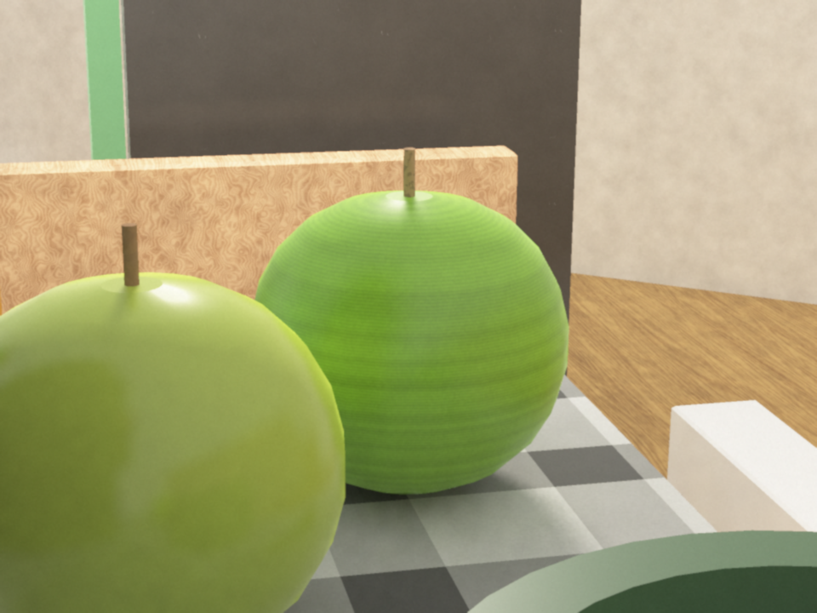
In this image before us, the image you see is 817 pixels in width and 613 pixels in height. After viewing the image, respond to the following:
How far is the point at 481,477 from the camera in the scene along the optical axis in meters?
0.322

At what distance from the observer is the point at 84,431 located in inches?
8.94

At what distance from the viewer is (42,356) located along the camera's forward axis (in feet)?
0.770

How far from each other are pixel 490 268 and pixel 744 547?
0.118 metres

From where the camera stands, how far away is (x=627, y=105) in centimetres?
378.9

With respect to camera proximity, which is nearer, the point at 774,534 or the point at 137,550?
the point at 774,534

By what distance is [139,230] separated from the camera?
1.534m

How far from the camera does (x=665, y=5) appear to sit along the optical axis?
3682mm

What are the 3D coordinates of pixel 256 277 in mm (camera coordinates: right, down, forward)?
(-158, -30, 1575)

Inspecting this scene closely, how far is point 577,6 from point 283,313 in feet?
4.838

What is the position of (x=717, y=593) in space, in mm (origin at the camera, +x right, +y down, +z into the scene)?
(39, 36, 192)

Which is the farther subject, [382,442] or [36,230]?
[36,230]

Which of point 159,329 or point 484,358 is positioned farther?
point 484,358

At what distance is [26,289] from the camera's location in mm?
1526

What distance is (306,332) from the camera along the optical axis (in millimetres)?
304

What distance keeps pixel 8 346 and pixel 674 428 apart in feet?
5.953

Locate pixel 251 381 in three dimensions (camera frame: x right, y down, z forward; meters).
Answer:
(-0.025, 0.012, 0.238)

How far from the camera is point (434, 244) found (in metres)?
0.305

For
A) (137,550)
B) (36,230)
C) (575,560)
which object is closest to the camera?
(575,560)

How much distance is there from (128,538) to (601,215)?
3.716 m

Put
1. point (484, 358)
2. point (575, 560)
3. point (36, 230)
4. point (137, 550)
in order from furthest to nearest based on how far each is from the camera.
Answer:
point (36, 230) → point (484, 358) → point (137, 550) → point (575, 560)

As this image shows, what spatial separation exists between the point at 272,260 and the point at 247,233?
124.5cm

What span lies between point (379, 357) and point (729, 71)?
11.464ft
